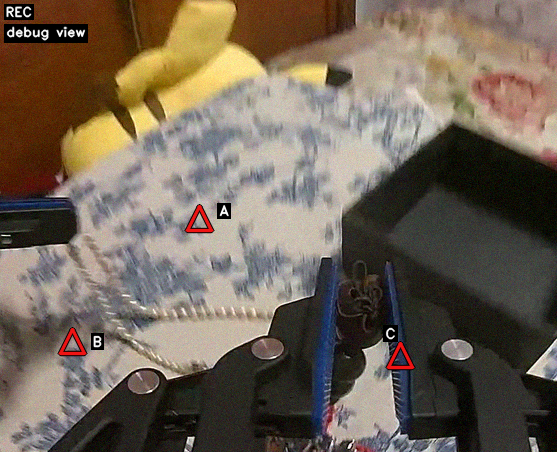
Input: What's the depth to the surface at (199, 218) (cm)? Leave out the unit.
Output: 30.5
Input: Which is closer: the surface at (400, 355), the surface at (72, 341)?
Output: surface at (400, 355)
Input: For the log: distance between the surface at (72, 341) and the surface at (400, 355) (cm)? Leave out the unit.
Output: 23.5
